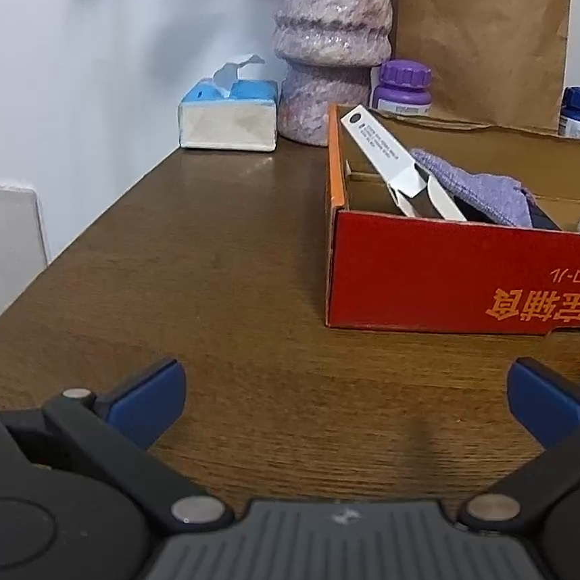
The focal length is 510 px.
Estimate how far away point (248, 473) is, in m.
0.180
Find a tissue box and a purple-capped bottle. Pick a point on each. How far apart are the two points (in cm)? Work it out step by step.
Tissue box: at (236, 117), depth ~ 49.5 cm
Purple-capped bottle: at (401, 90), depth ~ 50.4 cm
Difference across the image ~ 17.2 cm
Depth difference = 50.4 - 49.5 = 0.9 cm
Total distance = sqrt(difference across the image**2 + depth difference**2) = sqrt(17.2**2 + 0.9**2) = 17.2 cm
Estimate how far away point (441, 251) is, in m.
0.243
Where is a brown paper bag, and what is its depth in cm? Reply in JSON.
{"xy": [480, 5], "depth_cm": 50.2}
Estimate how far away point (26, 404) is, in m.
0.188
